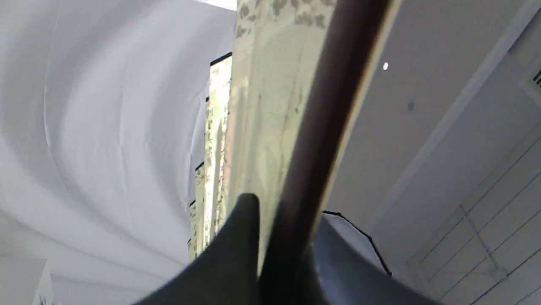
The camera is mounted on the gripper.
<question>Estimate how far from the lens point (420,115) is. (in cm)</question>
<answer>Roughly 338.4 centimetres</answer>
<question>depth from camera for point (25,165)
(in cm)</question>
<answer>Roughly 152.7 centimetres</answer>
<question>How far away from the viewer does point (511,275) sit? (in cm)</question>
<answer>Roughly 411.4 centimetres</answer>
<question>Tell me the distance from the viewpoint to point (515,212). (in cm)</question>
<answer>Roughly 402.1 centimetres</answer>
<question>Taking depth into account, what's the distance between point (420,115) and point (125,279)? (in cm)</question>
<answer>Roughly 261.6 centimetres</answer>
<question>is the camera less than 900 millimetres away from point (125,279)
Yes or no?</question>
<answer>No</answer>
